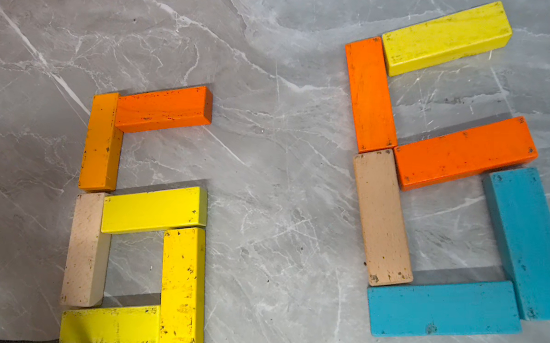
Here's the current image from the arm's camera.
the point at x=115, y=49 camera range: 360 millimetres
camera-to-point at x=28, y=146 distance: 351 millimetres
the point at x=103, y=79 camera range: 351 millimetres
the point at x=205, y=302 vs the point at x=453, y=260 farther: The point at x=205, y=302
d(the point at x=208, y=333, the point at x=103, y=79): 266 millimetres
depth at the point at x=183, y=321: 234 millimetres
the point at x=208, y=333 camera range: 239 millimetres
